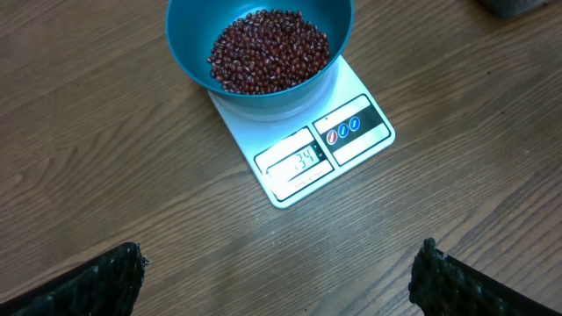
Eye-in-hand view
[request] State the gripper-frame displacement from the fingertips to the blue bowl at [198, 18]. Measure in m. Answer in a sentence.
[reply] I can touch the blue bowl at [198, 18] with my fingertips by moving 0.09 m left, 0.07 m up and 0.26 m forward.
[request] Determine how far the end effector tips are from the white scale at [303, 144]. Measure in m. Answer in a sentence.
[reply] Measured from the fingertips, the white scale at [303, 144] is 0.22 m away.
